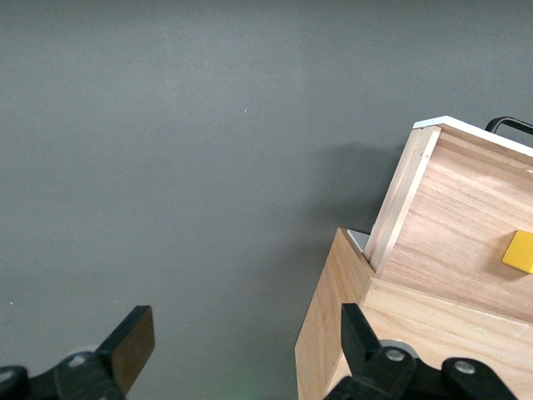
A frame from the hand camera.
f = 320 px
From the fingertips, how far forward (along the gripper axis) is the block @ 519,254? roughly 270 mm
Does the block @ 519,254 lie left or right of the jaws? right
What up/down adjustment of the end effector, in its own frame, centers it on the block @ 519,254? down by 31 mm
